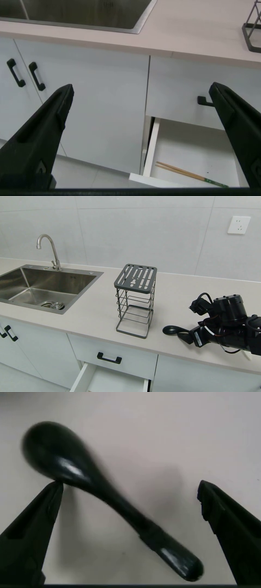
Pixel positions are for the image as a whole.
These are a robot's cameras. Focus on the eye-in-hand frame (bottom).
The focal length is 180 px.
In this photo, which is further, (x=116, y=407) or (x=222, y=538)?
(x=116, y=407)

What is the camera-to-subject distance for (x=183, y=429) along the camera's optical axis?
158mm

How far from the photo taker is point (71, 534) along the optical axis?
12.8 centimetres

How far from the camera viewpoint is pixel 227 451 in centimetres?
16.3

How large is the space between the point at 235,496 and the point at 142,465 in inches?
3.39

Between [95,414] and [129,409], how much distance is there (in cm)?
2.9

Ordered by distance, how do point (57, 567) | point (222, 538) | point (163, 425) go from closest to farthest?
1. point (222, 538)
2. point (57, 567)
3. point (163, 425)

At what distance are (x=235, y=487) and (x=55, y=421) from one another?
16.2 cm

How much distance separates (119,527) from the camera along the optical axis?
0.444ft

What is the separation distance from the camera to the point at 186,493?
0.150 metres

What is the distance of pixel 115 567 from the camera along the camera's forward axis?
0.428 feet

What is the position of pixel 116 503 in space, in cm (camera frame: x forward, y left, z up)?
(12.7, 1.0, -1.0)

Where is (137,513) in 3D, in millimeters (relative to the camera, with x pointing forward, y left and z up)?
(130, -5, -17)

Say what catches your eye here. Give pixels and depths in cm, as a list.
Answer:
- black spoon (82, 474): 11.9 cm

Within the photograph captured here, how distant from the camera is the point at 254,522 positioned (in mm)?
83

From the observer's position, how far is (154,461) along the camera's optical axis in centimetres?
14.8

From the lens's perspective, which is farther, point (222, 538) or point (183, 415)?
point (183, 415)

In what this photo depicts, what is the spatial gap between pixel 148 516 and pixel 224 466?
83 mm
